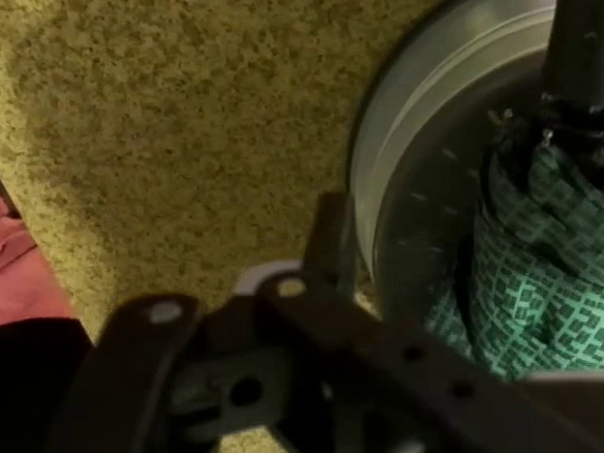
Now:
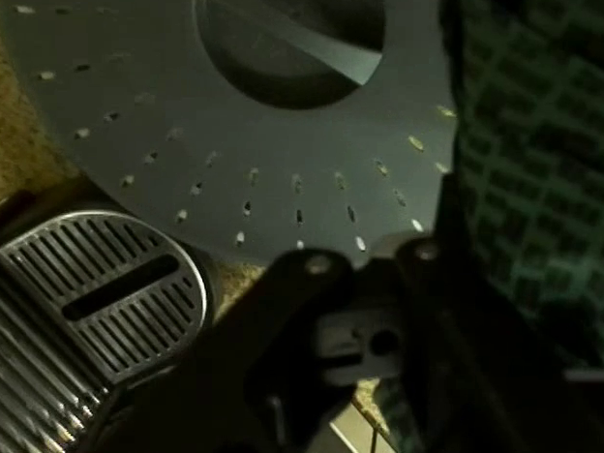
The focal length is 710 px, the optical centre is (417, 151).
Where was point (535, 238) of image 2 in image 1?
moved
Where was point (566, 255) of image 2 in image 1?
moved
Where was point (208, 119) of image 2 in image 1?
hidden
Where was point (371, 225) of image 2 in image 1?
out of view
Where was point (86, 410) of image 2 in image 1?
out of view
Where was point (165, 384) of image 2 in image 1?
on the gripper
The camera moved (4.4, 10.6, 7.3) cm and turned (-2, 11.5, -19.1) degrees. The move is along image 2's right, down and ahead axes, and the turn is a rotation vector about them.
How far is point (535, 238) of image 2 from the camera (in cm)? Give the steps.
In image 1: it moved, so can't triangulate
Depth ≈ 11.1 cm
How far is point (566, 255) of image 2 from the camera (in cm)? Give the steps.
In image 1: it moved, so can't triangulate
Depth ≈ 11.1 cm
